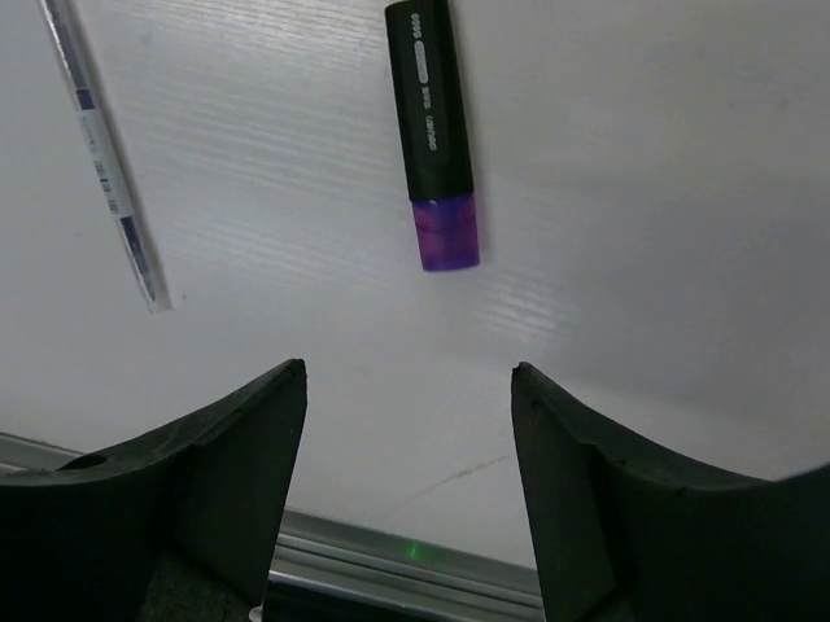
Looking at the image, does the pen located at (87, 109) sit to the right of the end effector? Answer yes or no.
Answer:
No.
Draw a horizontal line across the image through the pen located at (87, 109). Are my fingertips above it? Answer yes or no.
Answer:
No.
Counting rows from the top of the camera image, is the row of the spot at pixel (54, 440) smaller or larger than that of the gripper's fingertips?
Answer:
Larger.
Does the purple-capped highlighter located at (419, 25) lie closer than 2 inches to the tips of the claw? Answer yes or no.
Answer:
No.
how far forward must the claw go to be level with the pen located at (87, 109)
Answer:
5 inches.
